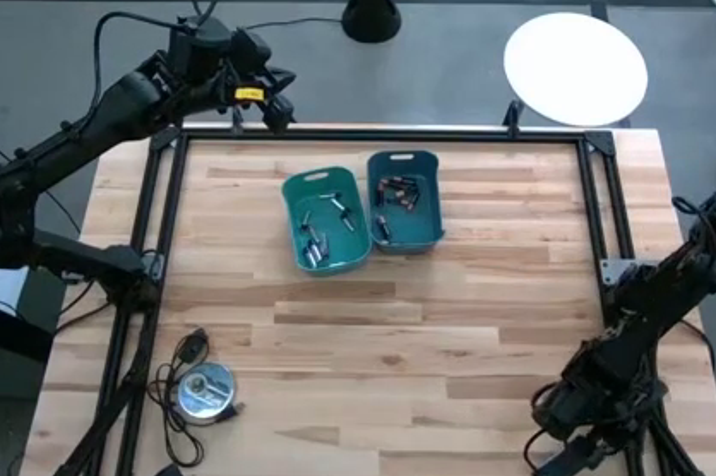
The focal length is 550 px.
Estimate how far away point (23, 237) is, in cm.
66.7
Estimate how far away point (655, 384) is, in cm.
84.4
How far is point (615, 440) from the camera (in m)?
0.830
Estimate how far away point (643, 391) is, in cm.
84.6
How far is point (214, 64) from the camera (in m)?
0.707
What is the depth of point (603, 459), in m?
0.813
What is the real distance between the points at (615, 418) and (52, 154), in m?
0.856
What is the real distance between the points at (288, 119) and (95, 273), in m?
0.396
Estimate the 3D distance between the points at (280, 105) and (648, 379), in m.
0.707
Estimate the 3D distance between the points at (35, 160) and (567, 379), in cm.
76.0
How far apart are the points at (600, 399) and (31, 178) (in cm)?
79.3
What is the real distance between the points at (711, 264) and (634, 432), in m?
0.329
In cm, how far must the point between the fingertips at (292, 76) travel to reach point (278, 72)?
3.3
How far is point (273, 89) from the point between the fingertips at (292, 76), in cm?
8.0
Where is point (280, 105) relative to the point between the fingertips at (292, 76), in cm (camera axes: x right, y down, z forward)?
-0.2, 6.9, -10.3
